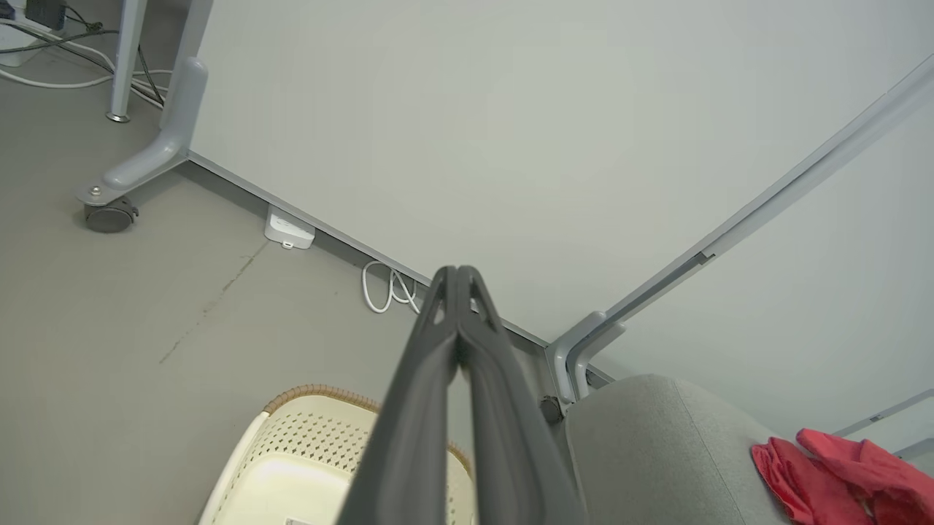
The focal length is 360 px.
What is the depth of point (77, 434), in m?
0.369
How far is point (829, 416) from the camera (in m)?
1.158
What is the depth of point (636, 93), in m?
0.588
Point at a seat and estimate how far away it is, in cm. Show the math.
Pixel: (656, 445)
Endpoints: (568, 449), (750, 449)
Apparent size = 750 − 568 = 182 px
Actual size ≈ 28.0 cm
Distance = focal length × actual size ÷ apparent size = 360 × 28.0 ÷ 182 = 55.4 cm
